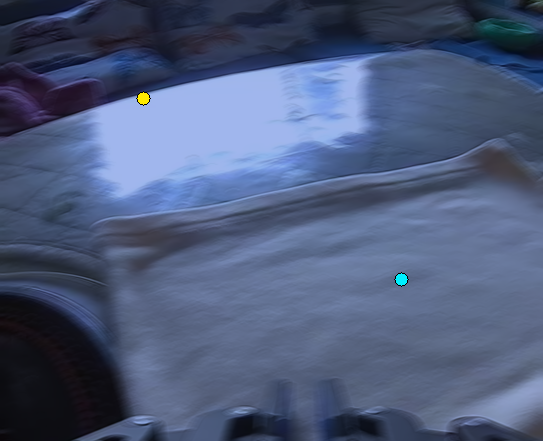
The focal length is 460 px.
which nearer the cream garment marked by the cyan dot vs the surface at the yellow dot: The cream garment marked by the cyan dot
